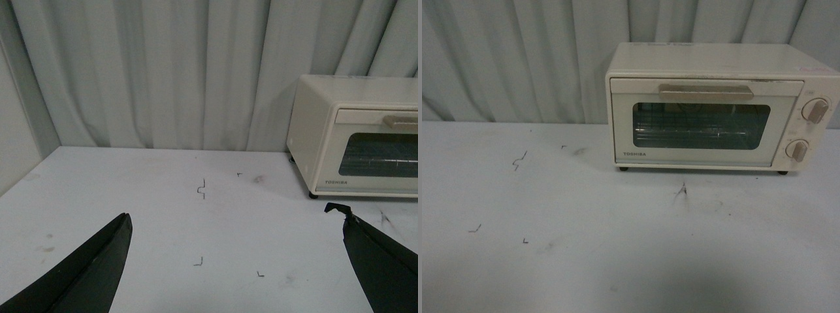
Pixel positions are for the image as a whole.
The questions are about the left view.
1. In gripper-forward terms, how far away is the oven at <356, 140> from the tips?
I'd say 0.310 metres.
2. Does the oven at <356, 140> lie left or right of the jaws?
The answer is right.
